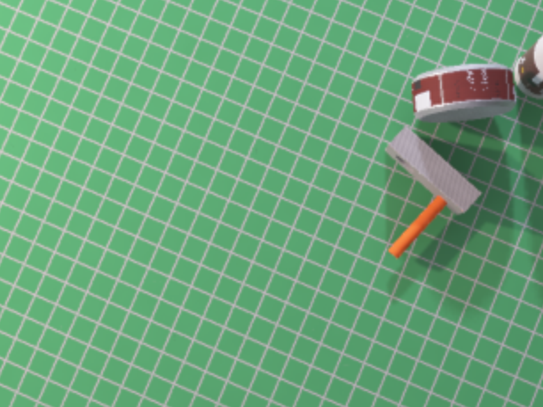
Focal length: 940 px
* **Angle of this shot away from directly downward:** 4 deg
